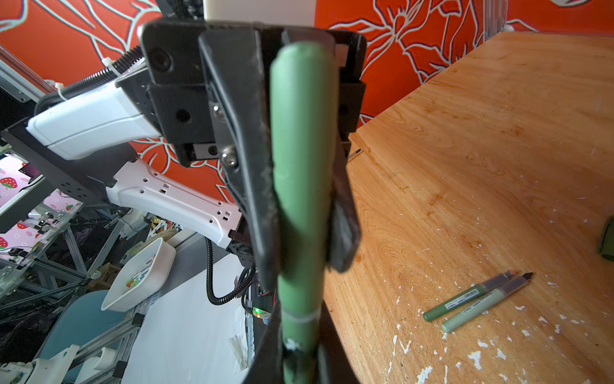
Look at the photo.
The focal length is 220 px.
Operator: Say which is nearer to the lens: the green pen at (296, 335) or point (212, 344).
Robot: the green pen at (296, 335)
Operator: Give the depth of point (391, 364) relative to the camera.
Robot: 27.9 centimeters
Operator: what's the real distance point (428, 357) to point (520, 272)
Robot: 15.1 centimeters
